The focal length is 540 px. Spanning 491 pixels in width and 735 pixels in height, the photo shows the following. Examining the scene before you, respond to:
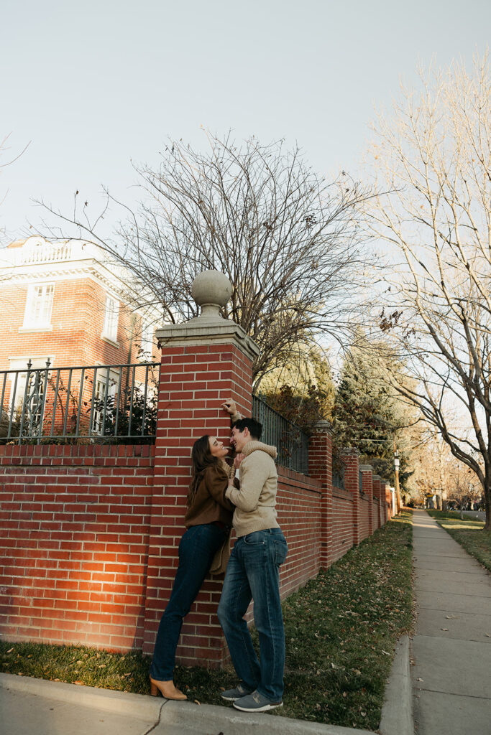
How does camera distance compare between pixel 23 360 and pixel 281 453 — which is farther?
pixel 23 360

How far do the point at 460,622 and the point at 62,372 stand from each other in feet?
40.0

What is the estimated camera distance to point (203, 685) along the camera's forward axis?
388 cm

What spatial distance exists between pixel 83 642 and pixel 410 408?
92.8 feet

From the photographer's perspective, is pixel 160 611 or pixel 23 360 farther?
pixel 23 360

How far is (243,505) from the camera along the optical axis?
3.65 m

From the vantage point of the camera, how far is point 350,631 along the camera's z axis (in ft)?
18.2

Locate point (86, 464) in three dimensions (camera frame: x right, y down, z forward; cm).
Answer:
(-148, 90, 505)

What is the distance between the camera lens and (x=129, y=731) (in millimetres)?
3375

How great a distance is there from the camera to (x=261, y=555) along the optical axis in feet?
11.9

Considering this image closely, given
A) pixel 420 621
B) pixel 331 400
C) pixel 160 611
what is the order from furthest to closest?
pixel 331 400 > pixel 420 621 > pixel 160 611

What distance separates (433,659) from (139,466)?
135 inches

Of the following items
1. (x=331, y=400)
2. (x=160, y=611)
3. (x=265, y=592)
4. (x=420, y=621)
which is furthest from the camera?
(x=331, y=400)

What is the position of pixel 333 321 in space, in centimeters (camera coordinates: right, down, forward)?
(147, -77, 909)

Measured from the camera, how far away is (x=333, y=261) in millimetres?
9125

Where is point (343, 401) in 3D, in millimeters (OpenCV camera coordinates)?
(2476, 858, 13586)

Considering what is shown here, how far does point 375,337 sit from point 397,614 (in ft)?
17.3

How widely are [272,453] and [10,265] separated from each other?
1762 centimetres

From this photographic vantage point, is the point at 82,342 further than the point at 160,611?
Yes

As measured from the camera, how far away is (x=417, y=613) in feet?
24.0

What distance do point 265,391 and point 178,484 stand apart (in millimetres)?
8987

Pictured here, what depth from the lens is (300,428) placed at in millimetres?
8797

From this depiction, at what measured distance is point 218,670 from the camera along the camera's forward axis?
4184mm
